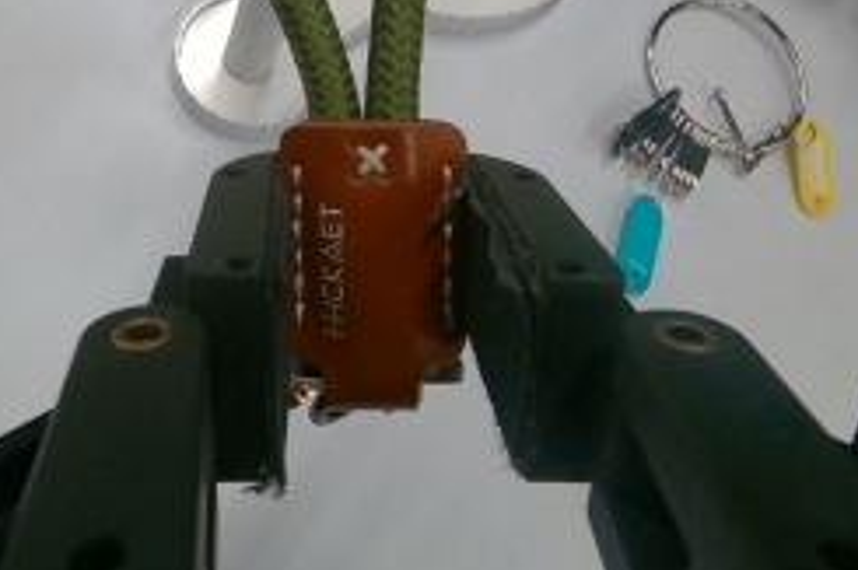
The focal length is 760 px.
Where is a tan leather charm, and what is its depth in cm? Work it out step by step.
Pixel: (369, 169)
Endpoints: (372, 124), (372, 407)
Size in pixels = 407 − 124 = 283 px
True size ≈ 3.8 cm
Distance from the camera = focal length × true size / size in pixels = 760 × 3.8 / 283 = 10.2 cm
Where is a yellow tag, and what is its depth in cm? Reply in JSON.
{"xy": [814, 138], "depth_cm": 37.9}
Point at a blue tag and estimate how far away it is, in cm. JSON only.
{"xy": [642, 215], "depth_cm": 34.0}
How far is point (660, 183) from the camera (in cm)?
35.7
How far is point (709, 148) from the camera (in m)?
0.360
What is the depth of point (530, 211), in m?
0.093
